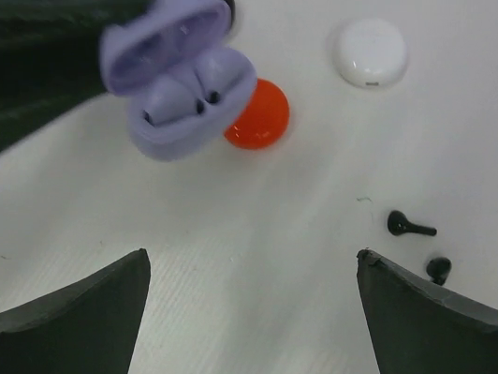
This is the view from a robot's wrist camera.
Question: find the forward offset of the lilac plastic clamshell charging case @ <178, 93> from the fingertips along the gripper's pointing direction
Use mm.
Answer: 12 mm.

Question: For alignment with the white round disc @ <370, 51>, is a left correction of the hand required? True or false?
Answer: False.

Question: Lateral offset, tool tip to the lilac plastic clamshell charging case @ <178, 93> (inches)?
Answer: Left by 0.8 in.

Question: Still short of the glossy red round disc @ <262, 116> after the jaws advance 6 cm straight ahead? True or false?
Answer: True.

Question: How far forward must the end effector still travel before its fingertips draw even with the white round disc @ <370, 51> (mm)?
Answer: 158 mm.

